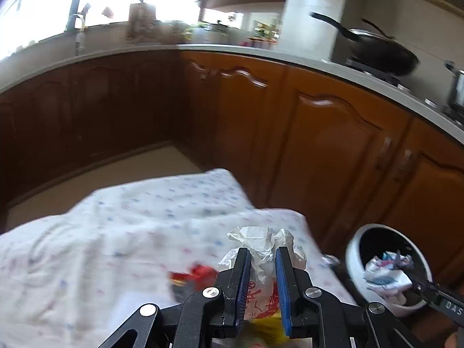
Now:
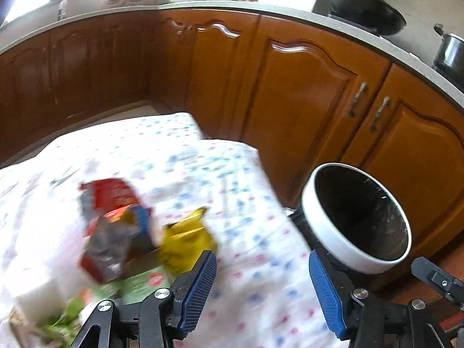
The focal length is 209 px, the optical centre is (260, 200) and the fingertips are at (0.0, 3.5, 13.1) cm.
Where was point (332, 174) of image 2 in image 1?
[374, 235]
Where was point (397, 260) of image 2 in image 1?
[420, 302]
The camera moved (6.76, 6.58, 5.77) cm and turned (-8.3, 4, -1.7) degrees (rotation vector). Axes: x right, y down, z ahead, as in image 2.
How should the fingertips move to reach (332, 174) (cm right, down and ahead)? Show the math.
Same point in image 1: (374, 235)
Lens distortion: too large to triangulate
Estimated depth ≈ 35.2 cm
Right of the camera ≈ 12.7 cm
Down from the camera ≈ -4.6 cm
From the fingertips = (right, down, depth) − fingertips = (12.7, -4.6, 35.2) − (0.0, 3.5, 13.1) = (12.7, -8.1, 22.1) cm
Would closing now pinch that exact spot? no
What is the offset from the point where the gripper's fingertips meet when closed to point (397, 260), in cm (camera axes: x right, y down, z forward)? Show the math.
Same point in image 1: (420, 302)
Lens distortion: too large to triangulate
Estimated depth ≈ 23.1 cm
Right of the camera ≈ 18.6 cm
Down from the camera ≈ 8.1 cm
From the fingertips = (right, down, depth) − fingertips = (18.6, 8.1, 23.1) − (0.0, 3.5, 13.1) = (18.6, 4.6, 10.0) cm
Would closing now pinch that exact spot? no
